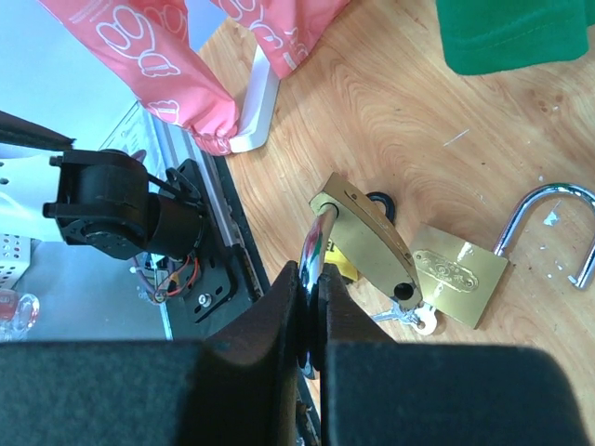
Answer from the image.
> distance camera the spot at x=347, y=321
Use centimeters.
It's roughly 8.9 centimeters from the lens.
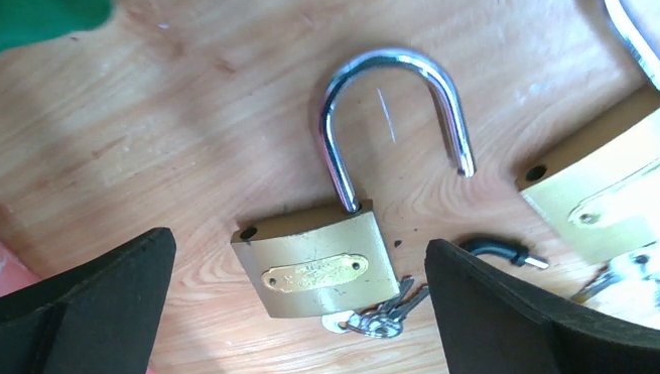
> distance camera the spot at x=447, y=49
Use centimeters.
It's roughly 15.7 centimeters from the lens.
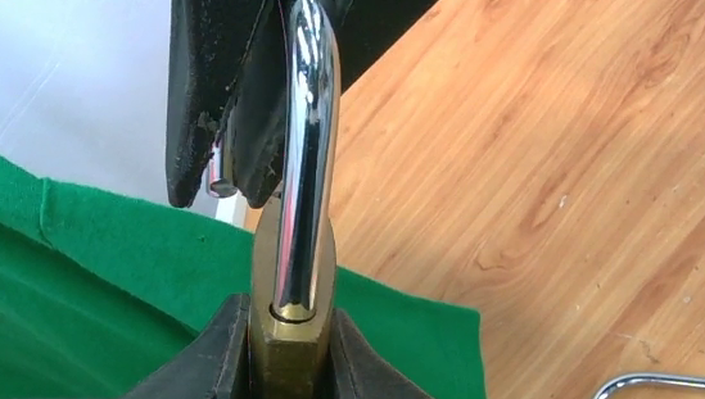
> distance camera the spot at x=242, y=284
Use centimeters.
It's roughly 16.5 centimeters from the lens.
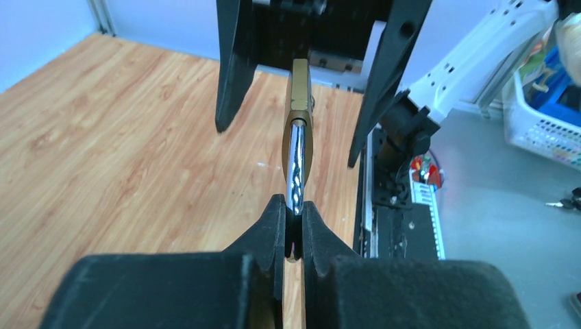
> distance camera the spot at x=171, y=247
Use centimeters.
It's roughly 41.5 centimeters from the lens.
